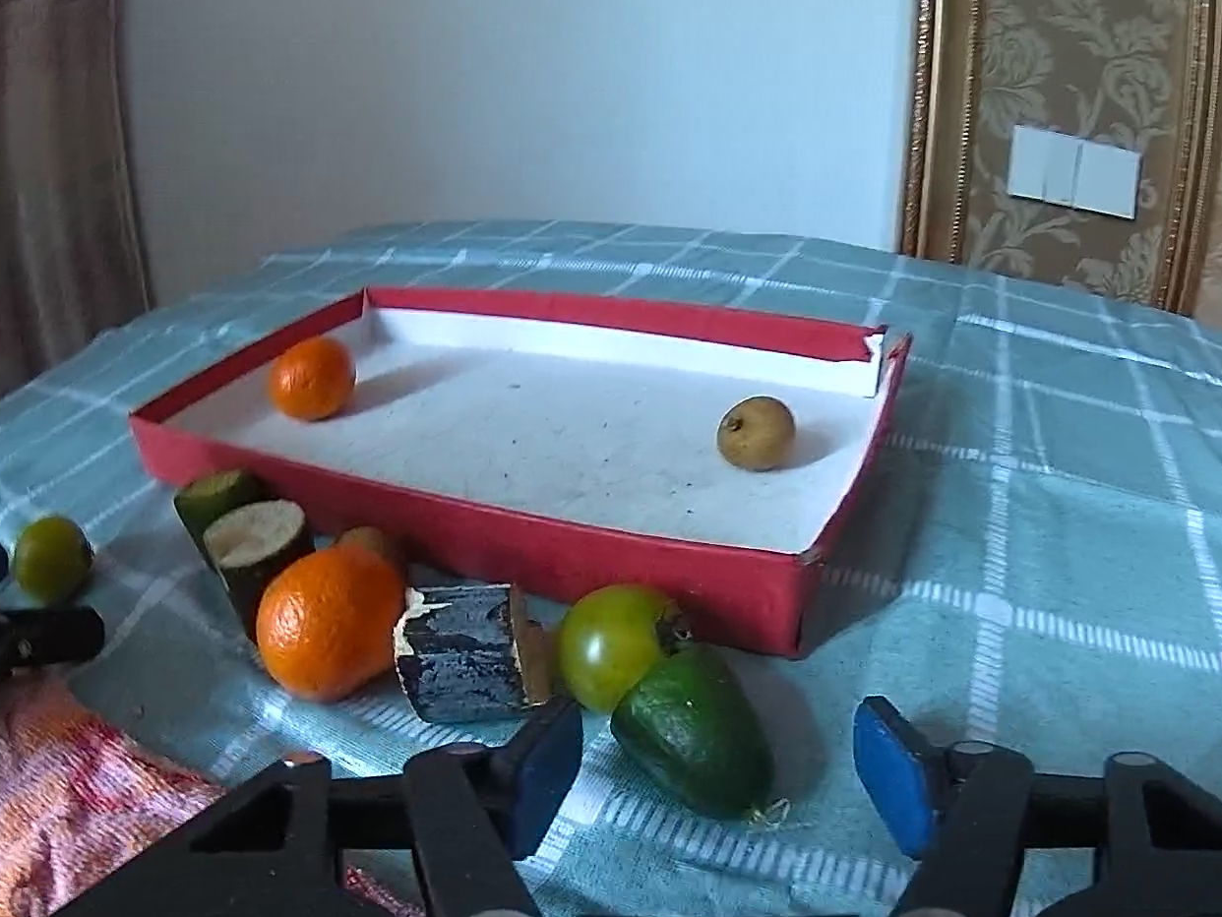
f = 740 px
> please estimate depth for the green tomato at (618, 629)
It's about 0.171 meters away.
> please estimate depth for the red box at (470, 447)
It's about 0.299 meters away.
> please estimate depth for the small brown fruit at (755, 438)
It's about 0.274 meters away.
